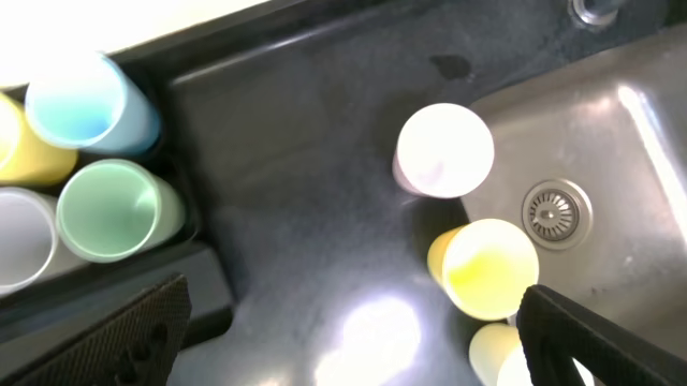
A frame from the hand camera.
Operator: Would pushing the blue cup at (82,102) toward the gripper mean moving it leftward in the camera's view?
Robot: No.
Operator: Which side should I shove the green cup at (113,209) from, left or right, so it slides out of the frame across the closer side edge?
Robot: Right.
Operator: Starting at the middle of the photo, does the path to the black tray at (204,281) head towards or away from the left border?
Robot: Towards.
